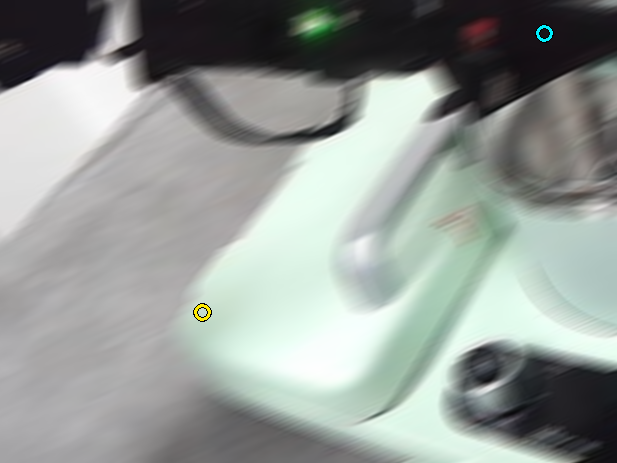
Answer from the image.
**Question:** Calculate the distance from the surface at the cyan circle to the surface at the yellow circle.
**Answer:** 27.4 cm

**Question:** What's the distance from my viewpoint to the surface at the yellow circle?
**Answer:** 52.6 cm

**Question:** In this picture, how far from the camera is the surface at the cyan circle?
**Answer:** 34.7 cm

